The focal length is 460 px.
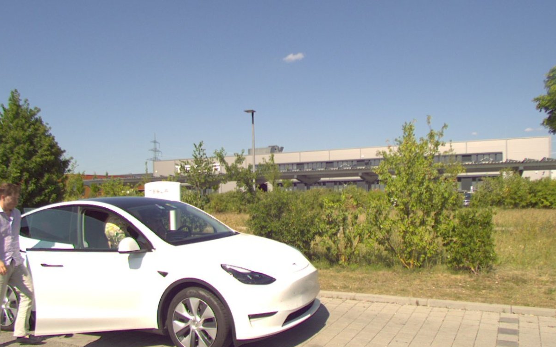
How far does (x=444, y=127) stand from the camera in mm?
7840

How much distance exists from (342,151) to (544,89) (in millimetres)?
61762

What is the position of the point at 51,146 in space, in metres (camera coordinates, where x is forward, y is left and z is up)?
(19.16, 9.51, 1.07)

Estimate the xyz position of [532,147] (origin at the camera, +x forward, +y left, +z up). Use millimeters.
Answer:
(62740, -33649, 3302)

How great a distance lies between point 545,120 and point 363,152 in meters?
60.7

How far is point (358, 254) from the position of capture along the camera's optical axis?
8.92 meters

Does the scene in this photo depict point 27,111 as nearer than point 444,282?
No

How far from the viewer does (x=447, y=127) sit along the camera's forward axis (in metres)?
7.80

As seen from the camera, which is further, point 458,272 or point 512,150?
point 512,150

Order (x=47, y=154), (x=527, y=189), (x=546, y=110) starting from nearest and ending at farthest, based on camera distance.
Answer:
1. (x=546, y=110)
2. (x=47, y=154)
3. (x=527, y=189)

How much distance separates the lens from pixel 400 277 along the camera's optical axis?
8130 mm

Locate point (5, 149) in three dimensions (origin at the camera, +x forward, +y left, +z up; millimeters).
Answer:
(17555, 10506, 891)

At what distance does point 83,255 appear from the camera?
4509mm

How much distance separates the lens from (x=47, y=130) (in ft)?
61.0

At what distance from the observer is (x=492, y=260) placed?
7.81 m

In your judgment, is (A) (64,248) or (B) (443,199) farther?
(B) (443,199)

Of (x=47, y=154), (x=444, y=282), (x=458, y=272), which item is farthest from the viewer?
(x=47, y=154)

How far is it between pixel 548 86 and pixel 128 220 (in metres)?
10.6

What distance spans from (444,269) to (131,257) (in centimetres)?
583

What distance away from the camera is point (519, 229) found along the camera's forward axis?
469 inches

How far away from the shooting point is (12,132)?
58.1ft

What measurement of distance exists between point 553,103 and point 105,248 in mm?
10245

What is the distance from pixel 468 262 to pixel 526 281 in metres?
0.90
